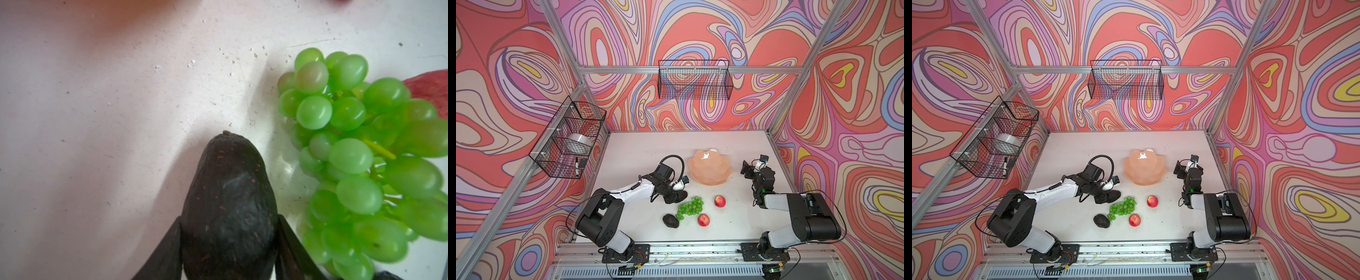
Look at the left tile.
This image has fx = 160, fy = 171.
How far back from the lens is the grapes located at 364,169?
0.079 metres
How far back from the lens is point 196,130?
0.128 metres
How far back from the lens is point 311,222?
0.103 metres
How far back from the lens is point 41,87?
0.122 metres
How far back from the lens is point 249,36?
0.134 metres
